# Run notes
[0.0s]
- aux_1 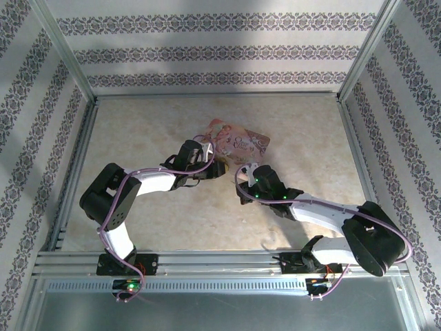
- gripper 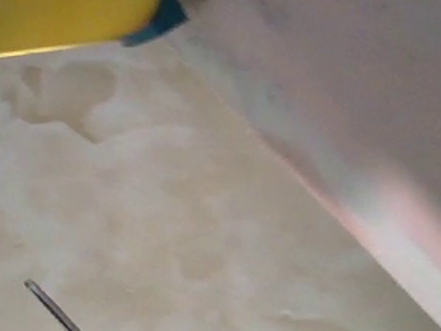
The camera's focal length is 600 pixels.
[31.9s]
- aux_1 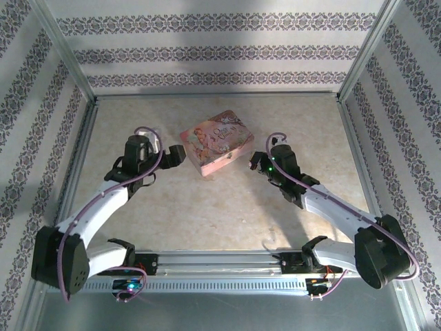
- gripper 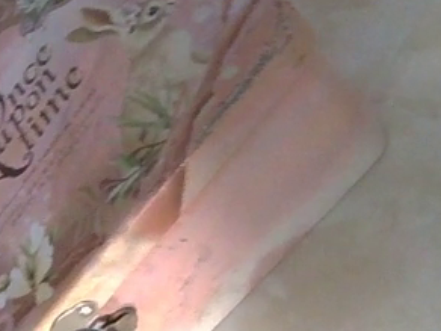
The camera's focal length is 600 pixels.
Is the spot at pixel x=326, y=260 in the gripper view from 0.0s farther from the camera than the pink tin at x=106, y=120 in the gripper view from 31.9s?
No
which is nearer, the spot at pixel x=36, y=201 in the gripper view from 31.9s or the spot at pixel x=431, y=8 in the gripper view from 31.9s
The spot at pixel x=36, y=201 in the gripper view from 31.9s
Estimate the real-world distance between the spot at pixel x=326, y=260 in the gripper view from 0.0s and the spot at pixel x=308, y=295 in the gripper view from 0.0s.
0.010 m
